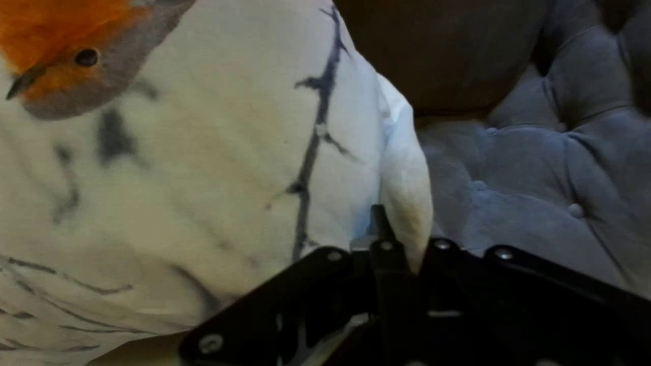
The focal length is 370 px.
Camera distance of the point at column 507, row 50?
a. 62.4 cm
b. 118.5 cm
a
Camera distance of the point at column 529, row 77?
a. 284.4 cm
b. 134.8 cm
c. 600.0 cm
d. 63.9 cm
d
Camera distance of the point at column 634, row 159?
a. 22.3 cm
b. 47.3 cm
b
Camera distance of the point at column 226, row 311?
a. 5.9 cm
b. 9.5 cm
b
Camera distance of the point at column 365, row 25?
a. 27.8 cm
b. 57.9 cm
b
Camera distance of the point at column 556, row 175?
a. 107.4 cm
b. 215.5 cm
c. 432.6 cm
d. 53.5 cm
d
